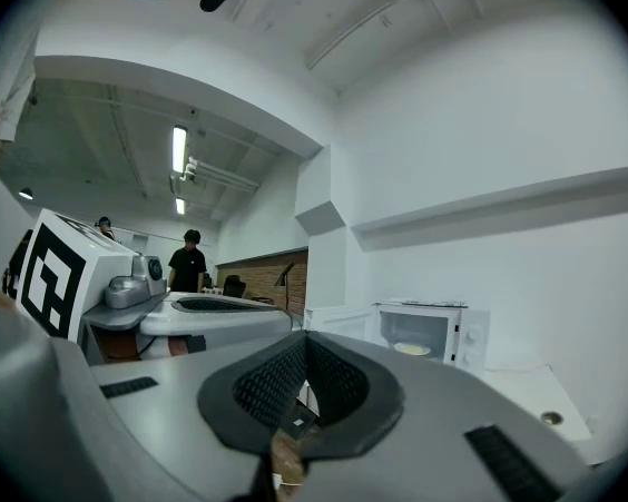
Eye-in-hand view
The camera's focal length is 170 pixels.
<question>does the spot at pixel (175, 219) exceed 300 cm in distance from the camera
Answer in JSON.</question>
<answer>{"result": true}</answer>
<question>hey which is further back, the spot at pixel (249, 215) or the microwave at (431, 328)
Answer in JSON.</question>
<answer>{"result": "spot at pixel (249, 215)"}</answer>
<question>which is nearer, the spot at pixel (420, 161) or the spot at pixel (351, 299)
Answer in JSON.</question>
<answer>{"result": "spot at pixel (420, 161)"}</answer>
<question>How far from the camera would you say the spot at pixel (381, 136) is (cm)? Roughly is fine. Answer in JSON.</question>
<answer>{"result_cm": 104}</answer>
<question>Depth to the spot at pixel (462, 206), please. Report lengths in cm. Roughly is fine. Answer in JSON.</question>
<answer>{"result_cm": 69}</answer>
